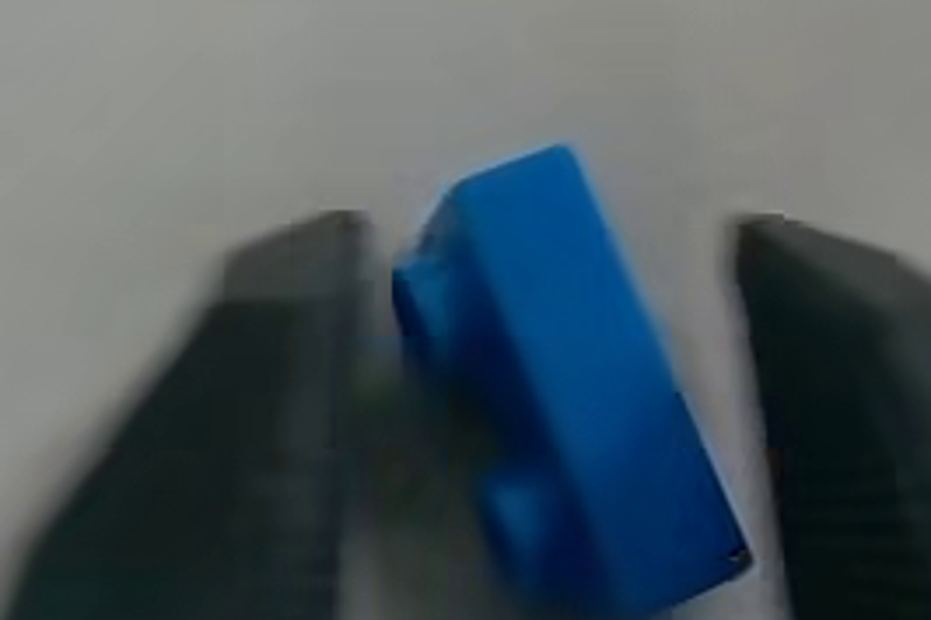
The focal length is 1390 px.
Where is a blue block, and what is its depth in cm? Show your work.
Pixel: (607, 516)
Endpoints: (463, 184), (648, 612)
Apparent size = √((648 - 463)² + (612 - 184)²) = 466 px
Actual size ≈ 3.0 cm
Depth = focal length · actual size / apparent size = 1390 · 3.0 / 466 = 8.9 cm
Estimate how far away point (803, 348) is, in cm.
8.2
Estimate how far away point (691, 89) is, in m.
0.118
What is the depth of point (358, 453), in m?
0.106
